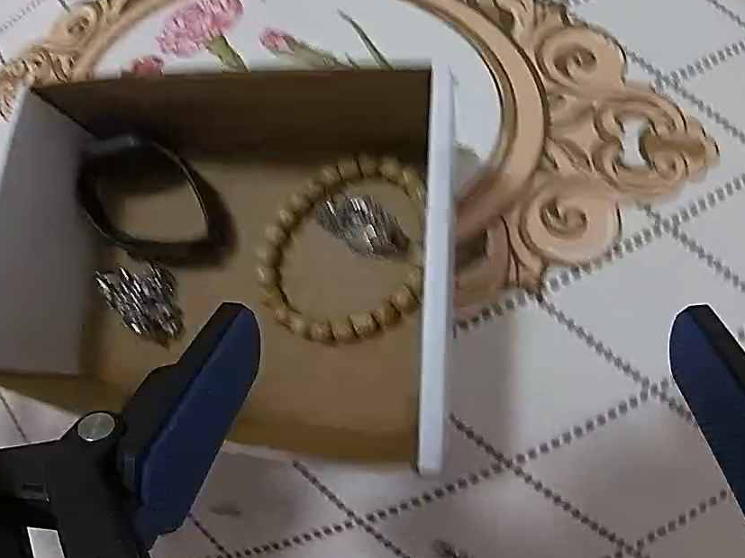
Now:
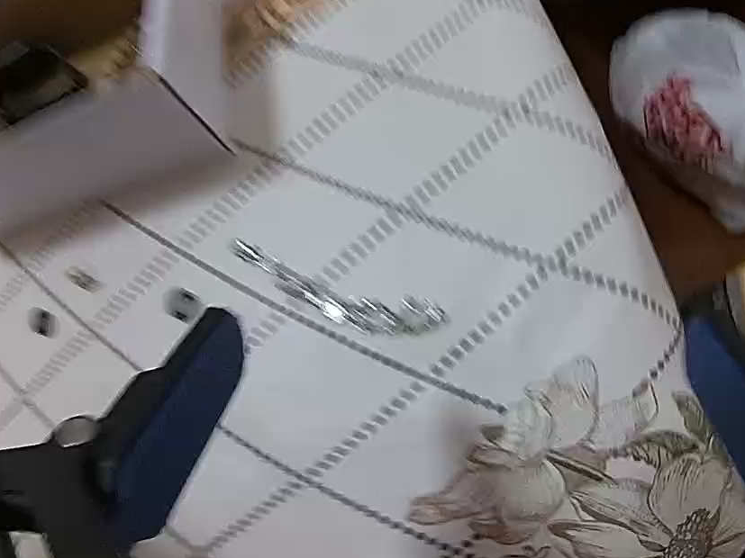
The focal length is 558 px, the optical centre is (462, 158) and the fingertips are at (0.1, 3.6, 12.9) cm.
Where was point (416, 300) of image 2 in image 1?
out of view
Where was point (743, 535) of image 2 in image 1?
out of view
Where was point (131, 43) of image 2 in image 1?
[307, 205]
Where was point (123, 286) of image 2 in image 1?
[286, 538]
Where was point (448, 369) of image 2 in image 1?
out of view
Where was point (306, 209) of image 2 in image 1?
[531, 527]
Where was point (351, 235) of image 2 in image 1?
out of view
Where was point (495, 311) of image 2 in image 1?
out of view
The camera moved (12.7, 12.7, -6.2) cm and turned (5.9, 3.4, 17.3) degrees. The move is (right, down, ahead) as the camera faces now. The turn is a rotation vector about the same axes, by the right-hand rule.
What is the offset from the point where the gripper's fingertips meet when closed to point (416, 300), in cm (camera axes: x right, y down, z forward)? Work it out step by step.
Match in image 1: out of view, so can't triangulate
Estimated depth ≈ 20.9 cm
Right of the camera ≈ -1.8 cm
Down from the camera ≈ 5.5 cm
Offset = (right, down, depth) - fingertips = (-1.8, 5.5, 20.9) - (0.1, 3.6, 12.9) = (-1.9, 1.9, 8.0) cm
Between the fingers? no
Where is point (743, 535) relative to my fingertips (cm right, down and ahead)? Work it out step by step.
Match in image 1: out of view, so can't triangulate
Estimated depth ≈ 15.8 cm
Right of the camera ≈ 10.9 cm
Down from the camera ≈ 14.6 cm
Offset = (right, down, depth) - fingertips = (10.9, 14.6, 15.8) - (0.1, 3.6, 12.9) = (10.8, 11.0, 2.9) cm
Between the fingers? no
